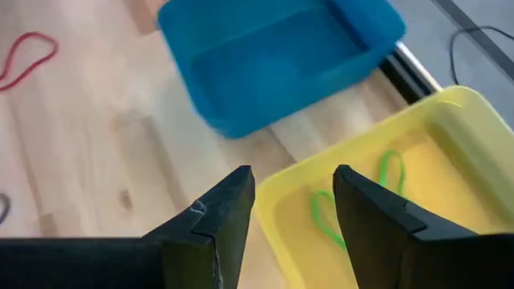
**Question:** Is the gripper going to be short of the yellow basket at x=444, y=177 even after moving 0.048 m in the direction it points? True or false?
**Answer:** true

**Question:** Need to know: does aligning with the yellow basket at x=444, y=177 require a leftward move of the jaws? True or false?
**Answer:** false

